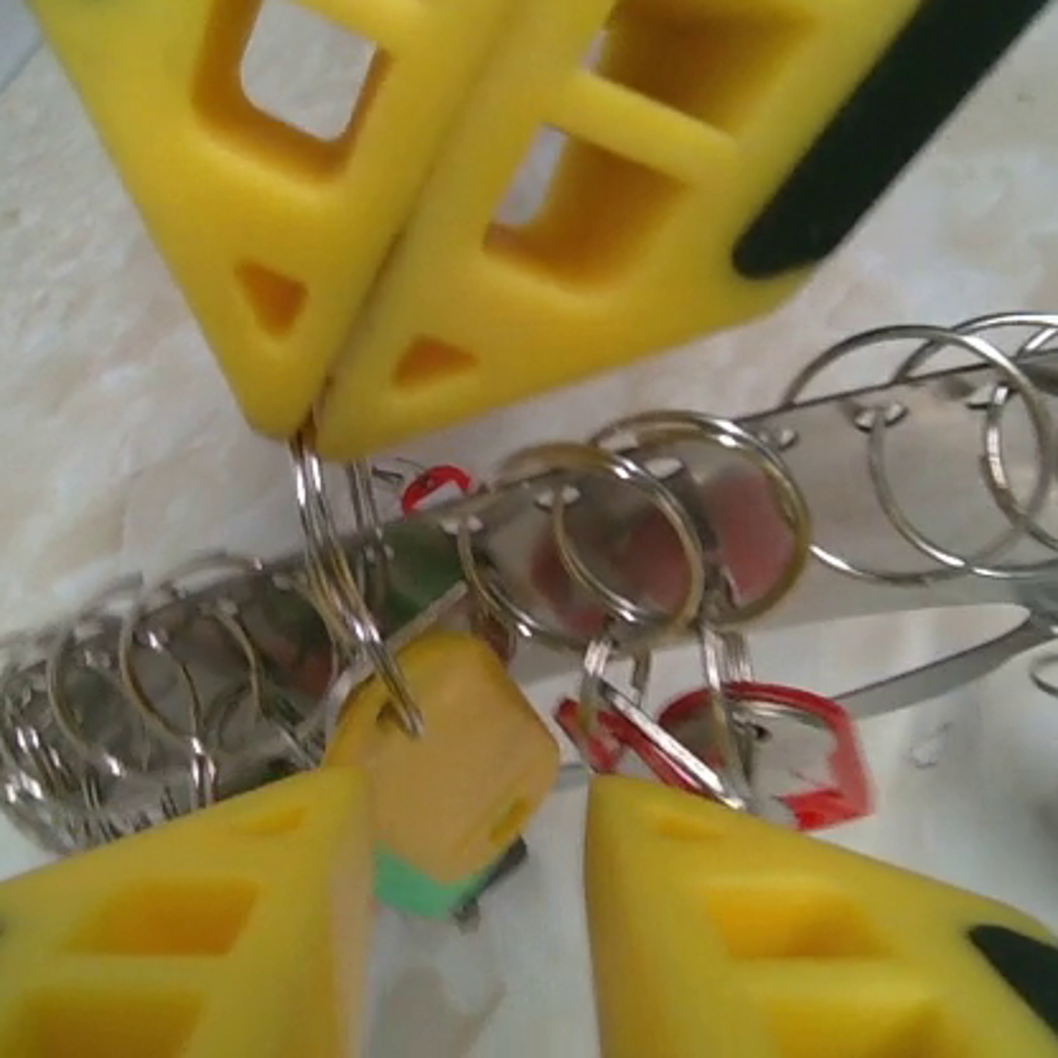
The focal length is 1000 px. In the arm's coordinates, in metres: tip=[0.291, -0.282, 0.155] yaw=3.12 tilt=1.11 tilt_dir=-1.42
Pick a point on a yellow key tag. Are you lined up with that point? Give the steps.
Yellow key tag: at (441, 756)
Spot straight below the gripper: (705, 1014)
Offset right in the image ≈ -0.008 m
Offset up in the image ≈ 0.010 m
Image right, in the arm's axes = (cos(yaw), sin(yaw)) = (cos(3.12), sin(3.12)) = (-1.000, 0.022)
Image up, in the arm's axes = (-sin(yaw), cos(yaw)) = (-0.022, -1.000)
Move = offset right × image right + offset up × image up = -0.008 × (-1.000, 0.022) + 0.010 × (-0.022, -1.000) = (0.008, -0.010) m
Target = tip + move = (0.291, -0.282) + (0.008, -0.010) = (0.299, -0.292) m
Length of the move = √(0.008² + (-0.010)²) = 0.013 m
Lined up (within 0.02 m)? 0.013 < 0.02, so yes
